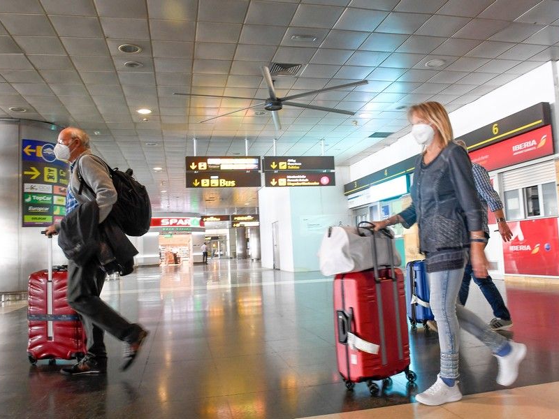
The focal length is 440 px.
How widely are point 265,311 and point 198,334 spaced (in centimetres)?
162

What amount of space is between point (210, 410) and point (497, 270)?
351 inches

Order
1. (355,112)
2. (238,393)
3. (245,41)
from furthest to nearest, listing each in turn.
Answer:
(355,112)
(245,41)
(238,393)

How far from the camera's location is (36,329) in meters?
3.40

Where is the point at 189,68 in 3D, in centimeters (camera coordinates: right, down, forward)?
(-150, -234, 733)

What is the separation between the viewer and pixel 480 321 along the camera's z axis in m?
2.46

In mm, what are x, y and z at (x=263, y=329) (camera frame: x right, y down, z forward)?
(-166, 1263, 4678)

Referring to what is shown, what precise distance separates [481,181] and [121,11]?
4.70 metres

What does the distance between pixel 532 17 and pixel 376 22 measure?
2.21 metres

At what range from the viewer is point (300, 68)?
300 inches

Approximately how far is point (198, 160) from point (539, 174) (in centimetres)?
731

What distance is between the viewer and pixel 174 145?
493 inches

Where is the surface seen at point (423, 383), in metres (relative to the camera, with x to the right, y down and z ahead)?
(0.85, 1.02, 2.61)

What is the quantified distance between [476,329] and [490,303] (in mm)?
1841

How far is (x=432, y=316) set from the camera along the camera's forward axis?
4069mm

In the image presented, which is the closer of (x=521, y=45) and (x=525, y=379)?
(x=525, y=379)

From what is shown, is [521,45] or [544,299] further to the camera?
[521,45]

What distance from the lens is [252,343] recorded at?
3993mm

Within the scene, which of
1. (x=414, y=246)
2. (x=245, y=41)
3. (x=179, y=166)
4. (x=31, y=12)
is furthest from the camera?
(x=179, y=166)

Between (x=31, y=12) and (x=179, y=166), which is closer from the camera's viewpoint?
(x=31, y=12)

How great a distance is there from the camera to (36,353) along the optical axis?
339 cm

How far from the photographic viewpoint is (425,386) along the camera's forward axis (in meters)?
2.55

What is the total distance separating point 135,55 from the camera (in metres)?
6.77
